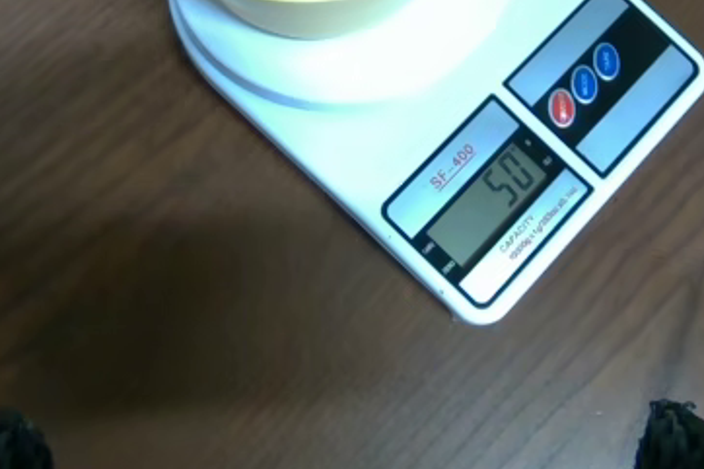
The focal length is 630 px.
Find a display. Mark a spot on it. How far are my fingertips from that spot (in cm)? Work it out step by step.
Where the fingertips would meet: at (341, 448), depth ≈ 9.5 cm
Display: at (510, 181), depth ≈ 24.8 cm
Ahead = object depth - fingertip depth = 24.8 - 9.5 = 15.3 cm
Right of the fingertips ≈ 6.5 cm
Down from the fingertips ≈ -5.1 cm
Distance = √(ahead² + right² + down²) = √(15.3² + 6.5² + (-5.1)²) = 17.4 cm
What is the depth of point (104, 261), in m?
0.255
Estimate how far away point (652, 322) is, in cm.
25.0
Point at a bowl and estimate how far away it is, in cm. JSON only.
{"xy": [364, 6], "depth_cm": 20.8}
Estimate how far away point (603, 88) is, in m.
0.260
